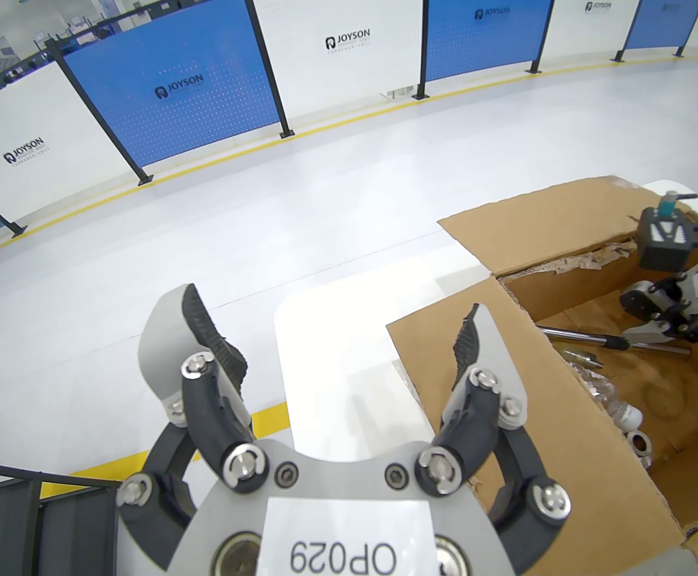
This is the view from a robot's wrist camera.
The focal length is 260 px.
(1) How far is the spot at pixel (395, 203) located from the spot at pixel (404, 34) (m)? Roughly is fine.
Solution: 1.78 m
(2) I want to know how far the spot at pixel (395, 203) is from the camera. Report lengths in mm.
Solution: 1640 mm
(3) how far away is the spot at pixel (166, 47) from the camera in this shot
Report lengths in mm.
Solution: 1792 mm
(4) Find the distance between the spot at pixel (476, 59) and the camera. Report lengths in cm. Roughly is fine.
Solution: 241 cm
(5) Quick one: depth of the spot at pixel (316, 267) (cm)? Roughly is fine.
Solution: 141 cm
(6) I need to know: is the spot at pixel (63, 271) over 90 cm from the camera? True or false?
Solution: true
